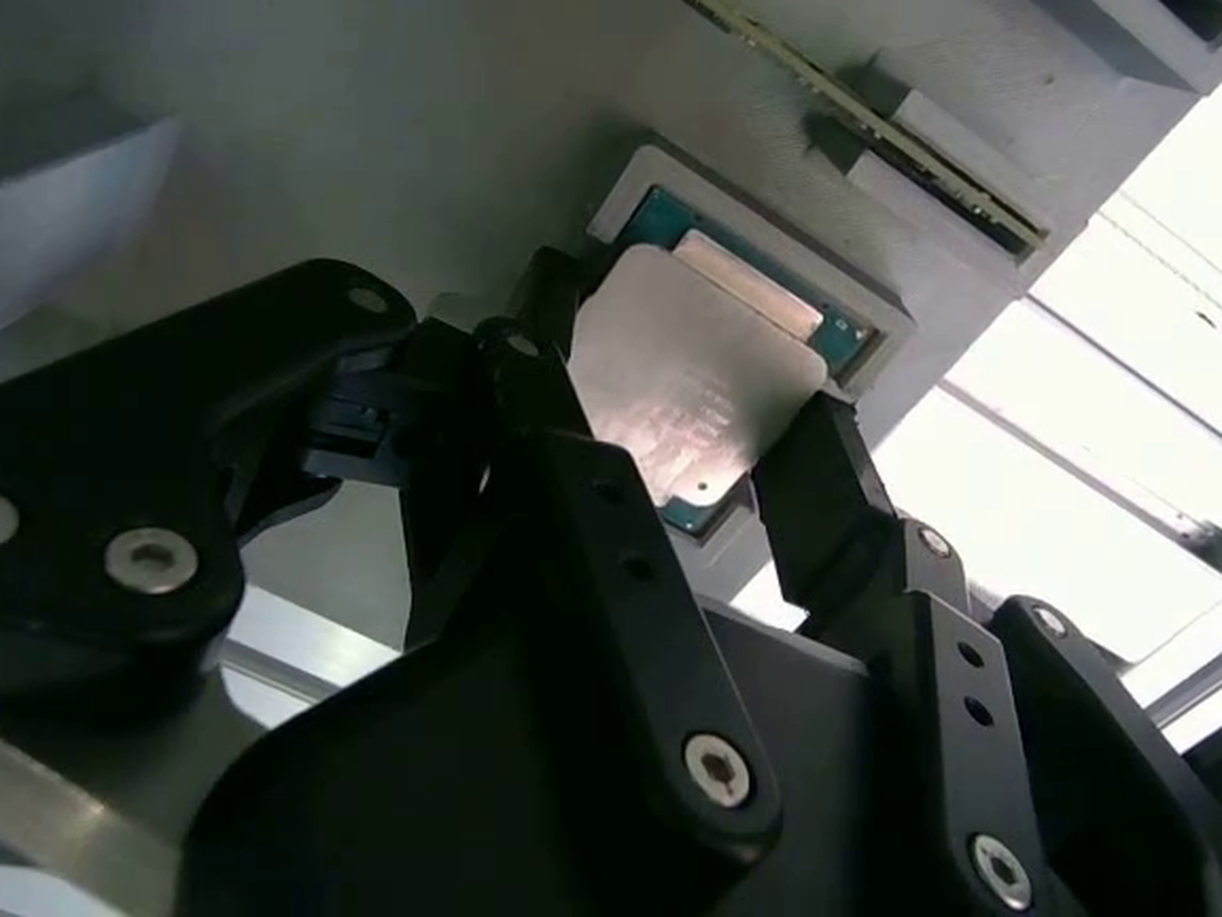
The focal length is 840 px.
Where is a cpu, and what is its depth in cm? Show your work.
Position in the image: (699, 372)
Endpoints: (587, 301), (762, 453)
Size in the image = sqrt((762 - 587)^2 + (453 - 301)^2) = 232 px
Physical size ≈ 4.3 cm
Distance from the camera = focal length * physical size / size in the image = 840 * 4.3 / 232 = 15.6 cm
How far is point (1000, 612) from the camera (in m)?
0.114
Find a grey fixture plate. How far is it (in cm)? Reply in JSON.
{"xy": [378, 90], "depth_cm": 14.0}
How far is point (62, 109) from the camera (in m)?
0.132
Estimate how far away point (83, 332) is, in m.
0.161
